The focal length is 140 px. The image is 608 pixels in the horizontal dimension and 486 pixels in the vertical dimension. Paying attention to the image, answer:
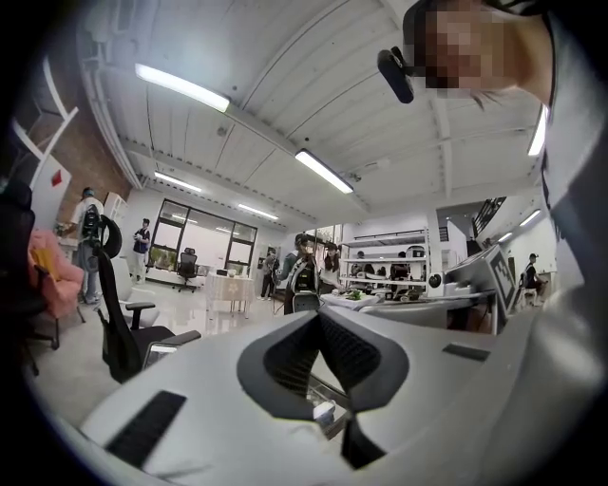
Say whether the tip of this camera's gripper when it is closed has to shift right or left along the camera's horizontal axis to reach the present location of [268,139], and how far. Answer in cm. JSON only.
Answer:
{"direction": "left", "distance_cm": 55.0}

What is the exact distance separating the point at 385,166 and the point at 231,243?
4.62 m

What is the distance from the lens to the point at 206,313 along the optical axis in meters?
2.00

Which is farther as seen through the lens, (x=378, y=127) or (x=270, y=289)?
(x=270, y=289)

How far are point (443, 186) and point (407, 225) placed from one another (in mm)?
3055

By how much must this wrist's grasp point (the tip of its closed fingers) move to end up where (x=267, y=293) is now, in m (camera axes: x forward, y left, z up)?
(4.117, 1.434, -1.698)

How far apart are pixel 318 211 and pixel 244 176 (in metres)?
2.23

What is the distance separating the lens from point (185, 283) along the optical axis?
291.9cm

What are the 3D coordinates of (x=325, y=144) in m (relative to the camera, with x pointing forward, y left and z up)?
(1.818, -0.176, 1.326)

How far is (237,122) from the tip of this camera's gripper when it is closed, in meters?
1.97

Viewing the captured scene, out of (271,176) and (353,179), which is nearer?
(353,179)

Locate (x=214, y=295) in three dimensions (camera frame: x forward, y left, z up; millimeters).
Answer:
(1909, 1550, -906)

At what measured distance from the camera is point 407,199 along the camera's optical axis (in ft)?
9.27

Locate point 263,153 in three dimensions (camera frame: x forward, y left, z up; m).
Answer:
(2.054, 0.795, 1.376)

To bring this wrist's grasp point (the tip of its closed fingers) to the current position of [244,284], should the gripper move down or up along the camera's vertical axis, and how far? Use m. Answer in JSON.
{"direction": "down", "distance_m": 0.754}

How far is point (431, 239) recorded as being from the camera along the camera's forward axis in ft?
7.50

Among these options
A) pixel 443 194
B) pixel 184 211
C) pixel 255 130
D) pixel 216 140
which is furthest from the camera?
pixel 184 211

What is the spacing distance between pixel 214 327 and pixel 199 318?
375mm

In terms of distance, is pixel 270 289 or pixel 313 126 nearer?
pixel 313 126

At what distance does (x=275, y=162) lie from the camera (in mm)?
2275

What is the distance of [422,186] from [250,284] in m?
3.77

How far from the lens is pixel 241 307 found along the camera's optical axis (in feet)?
8.90

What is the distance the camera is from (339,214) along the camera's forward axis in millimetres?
4146

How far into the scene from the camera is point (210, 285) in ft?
6.44

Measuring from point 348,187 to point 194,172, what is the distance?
303.9cm

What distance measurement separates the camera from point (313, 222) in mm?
4663

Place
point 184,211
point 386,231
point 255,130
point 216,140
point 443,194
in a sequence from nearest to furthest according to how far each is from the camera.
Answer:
point 255,130 < point 216,140 < point 443,194 < point 184,211 < point 386,231
